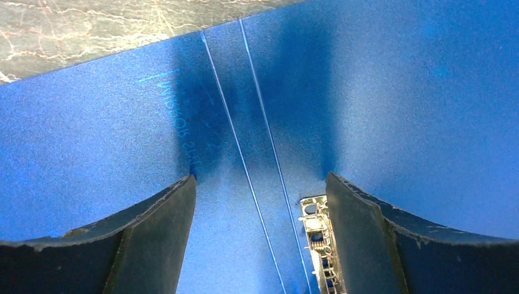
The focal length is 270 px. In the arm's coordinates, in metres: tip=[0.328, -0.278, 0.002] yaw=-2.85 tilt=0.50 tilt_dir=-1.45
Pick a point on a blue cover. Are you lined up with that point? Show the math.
Blue cover: pixel (363, 89)
Spot straight below the gripper: (259, 176)
Gap right in the picture ≈ 0.056 m
Gap up in the picture ≈ 0.050 m
Picture right, in the arm's axes = (cos(yaw), sin(yaw)) = (cos(-2.85), sin(-2.85)) = (-0.958, -0.287)
Picture up, in the arm's axes = (-sin(yaw), cos(yaw)) = (0.287, -0.958)
Move = gap right × picture right + gap up × picture up = 0.056 × (-0.958, -0.287) + 0.050 × (0.287, -0.958) = (-0.039, -0.064) m
Goal = tip + move = (0.328, -0.278) + (-0.039, -0.064) = (0.289, -0.342) m
Distance to move = √((-0.039)² + (-0.064)²) = 0.075 m
Lined up (within 0.02 m)? 0.075 ≥ 0.02, so no
